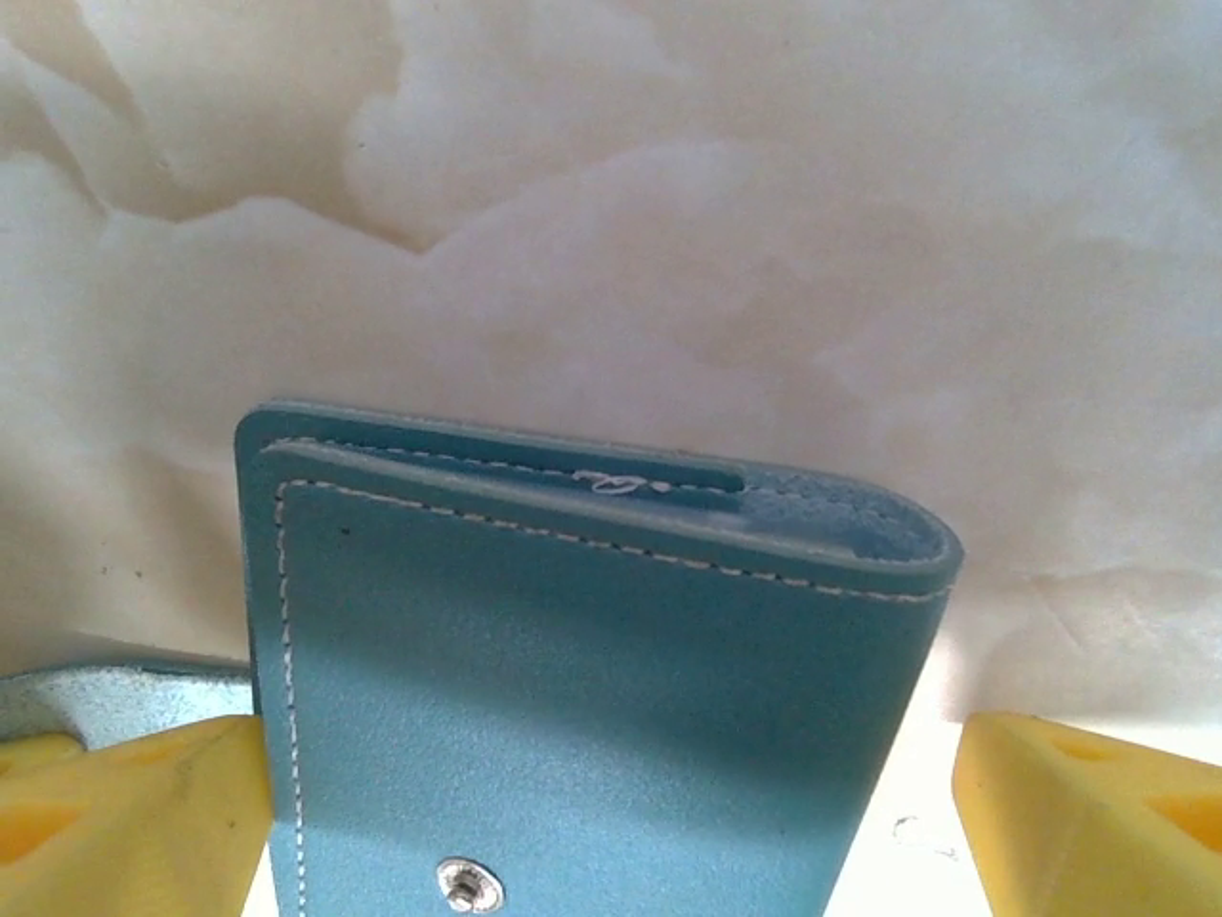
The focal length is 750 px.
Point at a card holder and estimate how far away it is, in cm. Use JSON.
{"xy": [592, 707], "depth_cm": 7.6}
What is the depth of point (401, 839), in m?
0.090
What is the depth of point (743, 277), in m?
0.078
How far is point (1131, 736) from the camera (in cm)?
9.9
